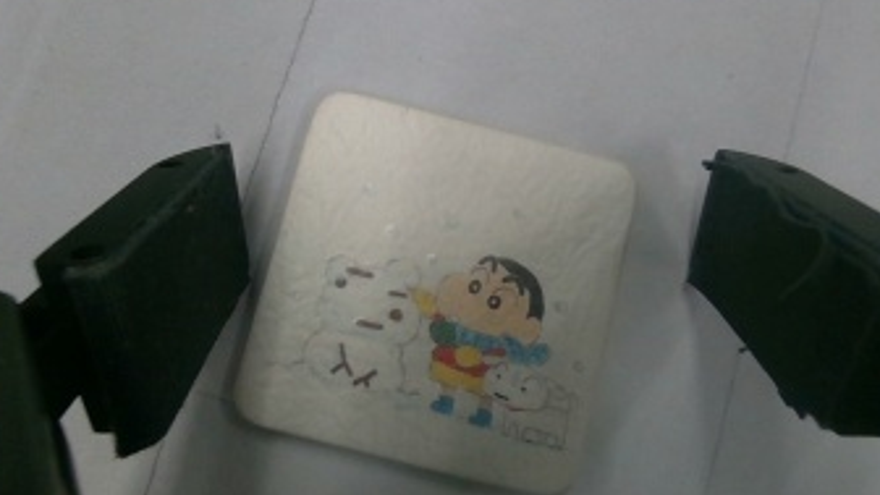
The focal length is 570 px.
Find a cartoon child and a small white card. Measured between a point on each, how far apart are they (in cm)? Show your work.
Cartoon child: pixel (483, 310), depth: about 9.5 cm
Small white card: pixel (433, 315), depth: about 9.4 cm
Offset in the image plane: about 0.8 cm
Depth offset = 9.5 - 9.4 = 0.1 cm
Total distance = sqrt(offset in the image plane^2 + depth offset^2) = sqrt(0.8^2 + 0.1^2) = 0.8 cm
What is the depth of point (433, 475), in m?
0.10
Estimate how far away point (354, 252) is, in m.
0.10
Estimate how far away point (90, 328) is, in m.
0.06
